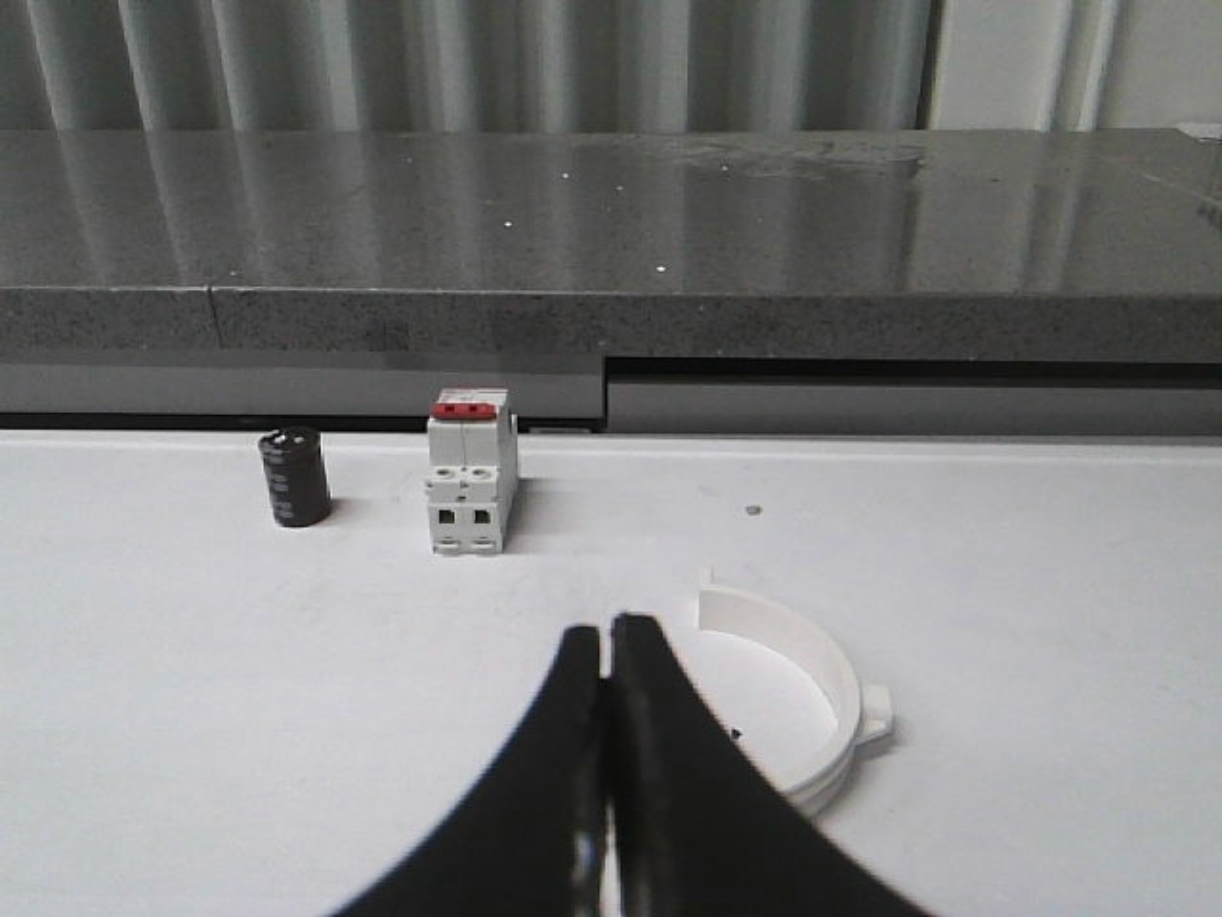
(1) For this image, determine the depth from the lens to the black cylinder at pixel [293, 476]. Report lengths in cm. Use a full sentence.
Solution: The estimated depth of the black cylinder at pixel [293, 476] from the camera is 48.4 cm.
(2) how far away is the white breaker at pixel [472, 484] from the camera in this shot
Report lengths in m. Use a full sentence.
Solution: The white breaker at pixel [472, 484] sits 0.460 m from the camera.
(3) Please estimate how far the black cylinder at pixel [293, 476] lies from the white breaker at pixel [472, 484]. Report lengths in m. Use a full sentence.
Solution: Measured in 3D, the distance from the black cylinder at pixel [293, 476] to the white breaker at pixel [472, 484] is 0.098 m.
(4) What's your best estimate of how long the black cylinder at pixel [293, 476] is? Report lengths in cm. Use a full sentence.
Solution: The physical length of the black cylinder at pixel [293, 476] comes to roughly 5.3 cm.
